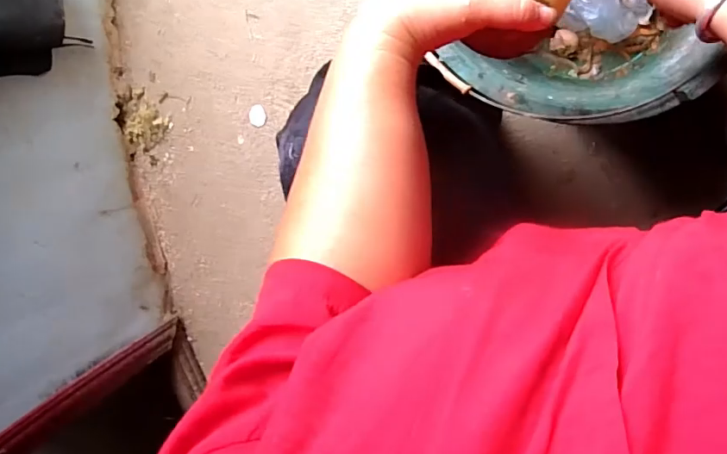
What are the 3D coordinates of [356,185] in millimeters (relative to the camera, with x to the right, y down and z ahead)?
(-4, -22, 294)

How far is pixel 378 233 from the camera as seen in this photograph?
0.292 metres

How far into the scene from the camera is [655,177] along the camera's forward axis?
27.50 inches

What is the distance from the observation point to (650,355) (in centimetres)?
17.4

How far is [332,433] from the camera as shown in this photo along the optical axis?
7.70 inches

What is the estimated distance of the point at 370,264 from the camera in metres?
0.288

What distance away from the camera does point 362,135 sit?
29.7cm

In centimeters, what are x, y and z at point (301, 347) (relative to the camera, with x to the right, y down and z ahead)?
(-3.0, 5.4, 24.0)

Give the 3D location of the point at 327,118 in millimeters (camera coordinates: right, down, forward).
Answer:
(-23, -63, 311)

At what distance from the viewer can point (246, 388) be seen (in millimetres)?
235

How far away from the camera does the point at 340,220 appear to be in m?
0.291

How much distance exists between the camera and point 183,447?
22.2 cm
